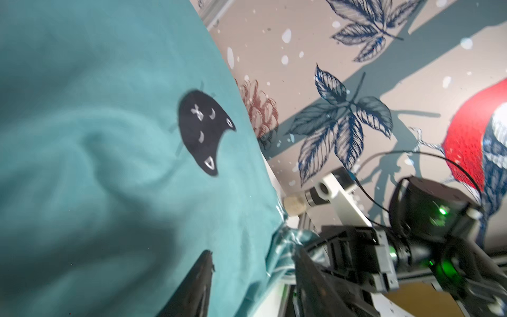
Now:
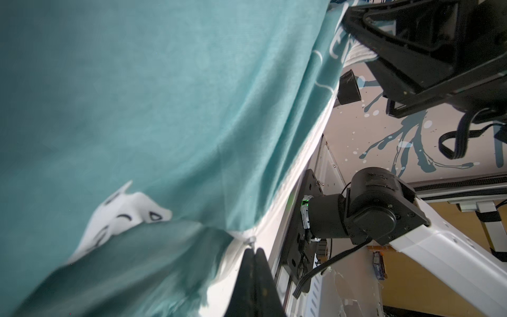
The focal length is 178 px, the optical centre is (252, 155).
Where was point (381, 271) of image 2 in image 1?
out of view
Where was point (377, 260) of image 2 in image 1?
out of view
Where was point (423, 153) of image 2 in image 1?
hidden
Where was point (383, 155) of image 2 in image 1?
hidden
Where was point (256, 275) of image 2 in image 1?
on the gripper
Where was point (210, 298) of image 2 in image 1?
out of view
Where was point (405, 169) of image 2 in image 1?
hidden
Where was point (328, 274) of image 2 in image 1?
out of view
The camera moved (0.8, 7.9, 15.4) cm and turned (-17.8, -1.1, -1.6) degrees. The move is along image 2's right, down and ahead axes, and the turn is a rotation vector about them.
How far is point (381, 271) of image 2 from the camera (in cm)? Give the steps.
Same point in image 1: out of view, so can't triangulate
Depth: about 60.5 cm
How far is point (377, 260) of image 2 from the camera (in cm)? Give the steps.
Same point in image 1: out of view, so can't triangulate
Depth: about 62.6 cm
